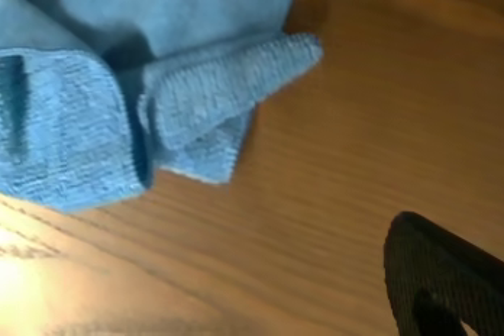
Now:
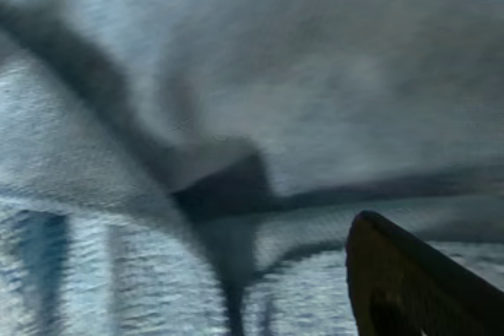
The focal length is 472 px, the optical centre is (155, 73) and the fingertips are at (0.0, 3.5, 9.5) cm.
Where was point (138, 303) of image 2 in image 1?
[75, 104]
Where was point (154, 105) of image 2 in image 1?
[77, 5]
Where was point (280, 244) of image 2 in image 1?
[157, 73]
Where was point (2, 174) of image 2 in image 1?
out of view
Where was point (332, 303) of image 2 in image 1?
[187, 99]
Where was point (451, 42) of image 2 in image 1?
out of view
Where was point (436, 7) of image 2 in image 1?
out of view
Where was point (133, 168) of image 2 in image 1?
[68, 33]
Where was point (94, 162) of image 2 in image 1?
[43, 30]
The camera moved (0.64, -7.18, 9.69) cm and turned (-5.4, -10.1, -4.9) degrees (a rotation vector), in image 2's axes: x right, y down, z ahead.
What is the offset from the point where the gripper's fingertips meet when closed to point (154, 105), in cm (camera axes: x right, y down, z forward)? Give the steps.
Same point in image 1: (77, 5)
Lens distortion: small
Without the rotation = (77, 5) rotated by (5.4, 10.1, 4.9) degrees = (168, -43)
Parallax in y = -43 − 105 = -148 px
Pixels from centre = -43 − 73 = -116 px
Depth = (focal length × move down − pixels from centre × move ahead) ÷ parallax = (472 × (-7.18) − (-116) × 9.69) ÷ (-148) = (-3388.96 − (-1124.04)) ÷ (-148) = -2264.92 ÷ (-148) = 15.3 cm
Right of the camera = (x − centre x) × depth ÷ focal length = (154 − 155) × 15.3 ÷ 472 = 0.0 cm
Down from the camera = (y − centre y) × depth ÷ focal length = (105 − 73) × 15.3 ÷ 472 = 1.0 cm
Offset = (right, down, depth) − fingertips = (0.0, 1.0, 15.3) − (0.0, 3.5, 9.5) = (0.0, -2.5, 5.8) cm
Would the fingertips close on that exact spot? no
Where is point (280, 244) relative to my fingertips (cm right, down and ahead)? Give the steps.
Same point in image 1: (157, 73)
Lens distortion: small
Without the rotation = (157, 73) rotated by (5.4, 10.1, 4.9) degrees = (243, 32)
Parallax in y = 32 − 244 = -212 px
Pixels from centre = 32 − 73 = -41 px
Depth = (focal length × move down − pixels from centre × move ahead) ÷ parallax = (472 × (-7.18) − (-41) × 9.69) ÷ (-212) = (-3388.96 − (-397.29)) ÷ (-212) = -2991.67 ÷ (-212) = 14.1 cm
Right of the camera = (x − centre x) × depth ÷ focal length = (280 − 155) × 14.1 ÷ 472 = 3.7 cm
Down from the camera = (y − centre y) × depth ÷ focal length = (244 − 73) × 14.1 ÷ 472 = 5.1 cm
Offset = (right, down, depth) − fingertips = (3.7, 5.1, 14.1) − (0.0, 3.5, 9.5) = (3.7, 1.6, 4.6) cm
Would the fingertips close on that exact spot? no
